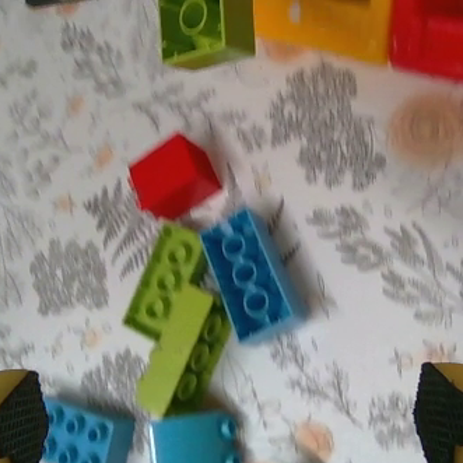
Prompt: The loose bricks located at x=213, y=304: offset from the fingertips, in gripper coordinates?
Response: 0.5 cm left / 9.6 cm down / 15.0 cm forward.

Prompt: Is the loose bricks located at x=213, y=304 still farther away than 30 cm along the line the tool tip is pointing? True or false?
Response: False.

